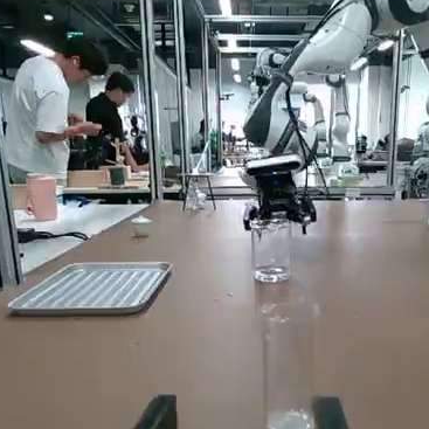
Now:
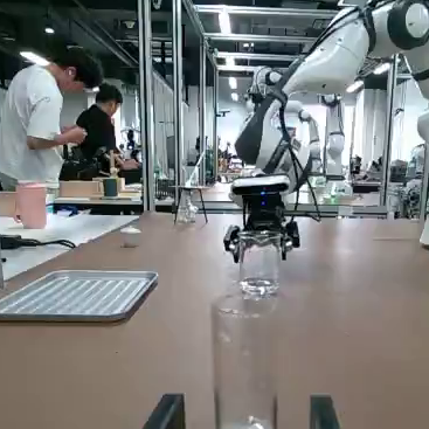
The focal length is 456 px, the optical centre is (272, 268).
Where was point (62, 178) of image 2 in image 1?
[70, 168]
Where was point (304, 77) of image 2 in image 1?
[308, 59]
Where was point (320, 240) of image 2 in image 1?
[329, 224]
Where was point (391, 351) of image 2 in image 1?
[402, 335]
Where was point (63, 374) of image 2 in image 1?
[88, 366]
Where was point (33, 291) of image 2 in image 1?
[51, 285]
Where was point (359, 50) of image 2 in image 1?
[361, 30]
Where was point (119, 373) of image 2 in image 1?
[141, 364]
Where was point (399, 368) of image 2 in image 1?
[410, 353]
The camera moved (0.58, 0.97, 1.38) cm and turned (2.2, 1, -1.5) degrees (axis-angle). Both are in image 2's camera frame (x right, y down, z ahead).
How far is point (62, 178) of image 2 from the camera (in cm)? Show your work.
Match in image 1: (70, 168)
Lens distortion: small
Without the rotation = (70, 168) rotated by (-2.2, -1, 1.5) degrees = (65, 180)
Parallax in x = 65 − 62 = 3 px, too small to triangulate
Estimated depth ≈ 285.5 cm
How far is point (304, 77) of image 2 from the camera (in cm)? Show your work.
Match in image 1: (308, 59)
Lens distortion: small
Without the rotation = (308, 59) rotated by (-2.2, -1, 1.5) degrees = (305, 81)
Parallax in y = 81 − 77 = 4 px, too small to triangulate
Estimated depth ≈ 92.9 cm
